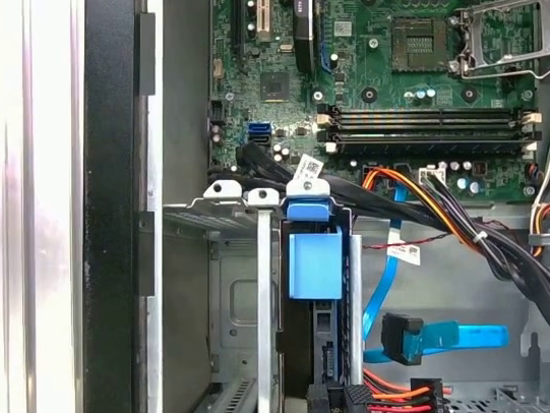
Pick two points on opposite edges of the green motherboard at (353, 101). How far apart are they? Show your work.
True span ≈ 24.0 cm
Endpoints: (215, 101), (536, 101)
Span in pixels = 536 − 215 = 321 px
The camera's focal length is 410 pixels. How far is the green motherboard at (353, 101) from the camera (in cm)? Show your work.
Depth = focal length × true span ÷ span in pixels = 410 × 24.0 ÷ 321 = 30.7 cm
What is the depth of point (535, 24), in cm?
29.1
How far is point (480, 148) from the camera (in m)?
0.282
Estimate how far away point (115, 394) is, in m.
0.145
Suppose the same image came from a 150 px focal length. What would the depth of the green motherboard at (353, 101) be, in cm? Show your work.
Depth = focal length × true span ÷ span in pixels = 150 × 24.0 ÷ 321 = 11.2 cm
